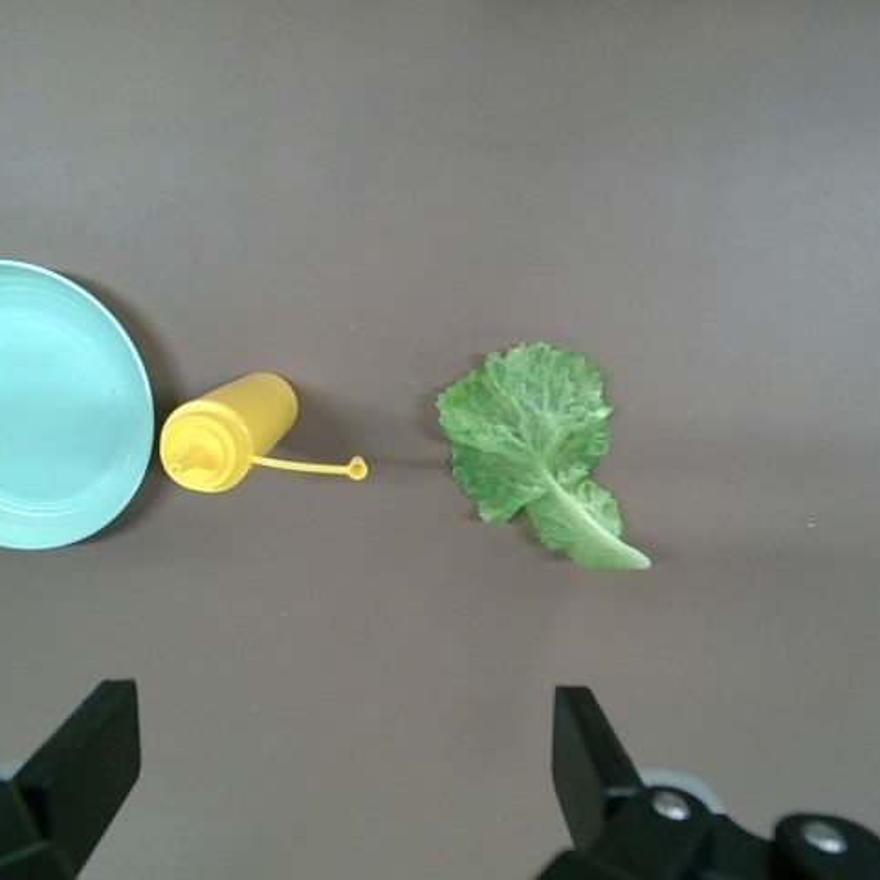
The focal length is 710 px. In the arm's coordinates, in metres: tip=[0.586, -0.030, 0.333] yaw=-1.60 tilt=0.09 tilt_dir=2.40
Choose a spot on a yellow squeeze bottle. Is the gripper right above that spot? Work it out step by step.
Yellow squeeze bottle: at (224, 431)
Spot straight below the gripper: (407, 439)
Gap right in the image ≈ -0.084 m
Gap up in the image ≈ 0.031 m
Image right, in the arm's axes = (cos(yaw), sin(yaw)) = (cos(-1.60), sin(-1.60)) = (-0.029, -1.000)
Image up, in the arm's axes = (-sin(yaw), cos(yaw)) = (1.000, -0.029)
Move = gap right × image right + gap up × image up = -0.084 × (-0.029, -1.000) + 0.031 × (1.000, -0.029) = (0.033, 0.083) m
Goal = tip + move = (0.586, -0.030) + (0.033, 0.083) = (0.619, 0.053) m
Length of the move = √(0.033² + 0.083²) = 0.089 m
Lined up (within 0.02 m)? 0.089 ≥ 0.02, so no
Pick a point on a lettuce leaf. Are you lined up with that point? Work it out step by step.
Lettuce leaf: at (527, 417)
Spot straight below the gripper: (407, 439)
Gap right in the image ≈ 0.079 m
Gap up in the image ≈ 0.018 m
Image right, in the arm's axes = (cos(yaw), sin(yaw)) = (cos(-1.60), sin(-1.60)) = (-0.029, -1.000)
Image up, in the arm's axes = (-sin(yaw), cos(yaw)) = (1.000, -0.029)
Move = gap right × image right + gap up × image up = 0.079 × (-0.029, -1.000) + 0.018 × (1.000, -0.029) = (0.016, -0.080) m
Goal = tip + move = (0.586, -0.030) + (0.016, -0.080) = (0.602, -0.110) m
Length of the move = √(0.016² + (-0.080)²) = 0.082 m
Lined up (within 0.02 m)? 0.082 ≥ 0.02, so no
